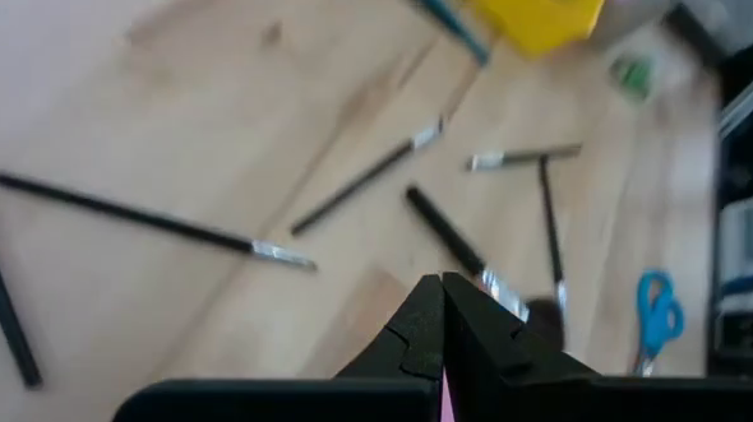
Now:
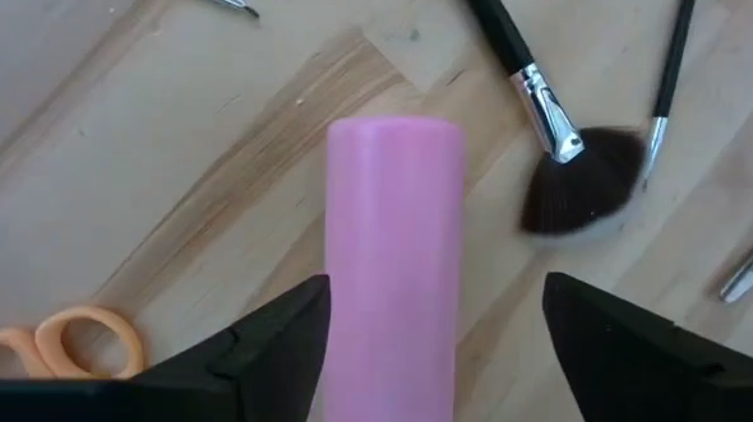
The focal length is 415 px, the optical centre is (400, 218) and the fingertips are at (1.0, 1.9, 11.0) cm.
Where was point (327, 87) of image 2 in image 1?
[369, 306]
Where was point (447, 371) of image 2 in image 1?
out of view
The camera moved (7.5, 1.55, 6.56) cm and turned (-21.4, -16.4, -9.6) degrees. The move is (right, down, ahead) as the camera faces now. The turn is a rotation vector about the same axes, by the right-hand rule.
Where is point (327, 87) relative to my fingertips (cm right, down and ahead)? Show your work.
Same point in image 1: (369, 306)
Lens distortion: small
Without the rotation = (369, 306) rotated by (21.4, 16.4, 9.6) degrees = (489, 153)
Disparity in x = 489 - 327 = 162 px
Pixels from centre = 489 - 400 = 89 px
Depth = (focal length * move right - pixels from centre * move ahead) / disparity = (415 * 7.5 - 89 * 6.56) / 162 = (3112.5 - 583.84) / 162 = 2528.66 / 162 = 15.6 cm
Right of the camera = (x - centre x) * depth / focal length = (327 - 400) * 15.6 / 415 = -2.7 cm
Down from the camera = (y - centre y) * depth / focal length = (87 - 218) * 15.6 / 415 = -4.9 cm
Offset = (right, down, depth) - fingertips = (-2.7, -4.9, 15.6) - (1.0, 1.9, 11.0) = (-3.7, -6.8, 4.6) cm
Is that point where the fingertips would close? no
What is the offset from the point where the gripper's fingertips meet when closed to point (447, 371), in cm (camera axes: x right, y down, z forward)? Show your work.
Same point in image 1: out of view, so can't triangulate
Estimated depth: about 13.5 cm
Right of the camera = (x - centre x) * depth / focal length = (447 - 400) * 13.5 / 415 = 1.5 cm
Down from the camera = (y - centre y) * depth / focal length = (371 - 218) * 13.5 / 415 = 5.0 cm
Offset = (right, down, depth) - fingertips = (1.5, 5.0, 13.5) - (1.0, 1.9, 11.0) = (0.5, 3.1, 2.5) cm
Is that point where the fingertips would close? no
